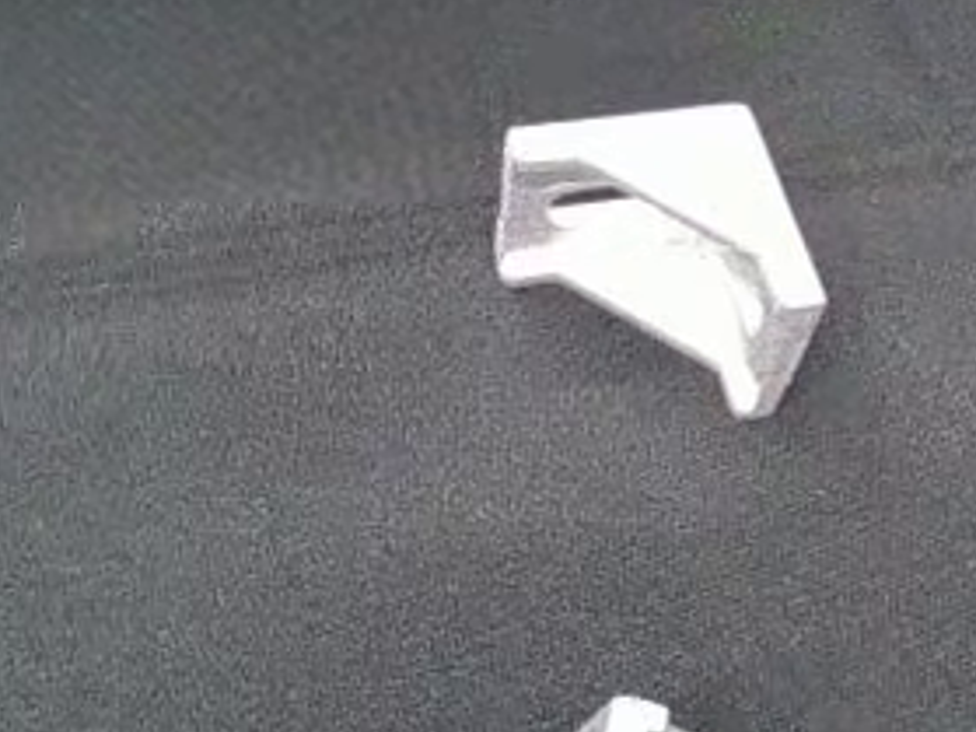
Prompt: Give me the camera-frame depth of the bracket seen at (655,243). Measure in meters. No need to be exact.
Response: I'd say 0.23m.

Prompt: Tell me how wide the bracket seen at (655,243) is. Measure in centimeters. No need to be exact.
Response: Probably around 5cm.

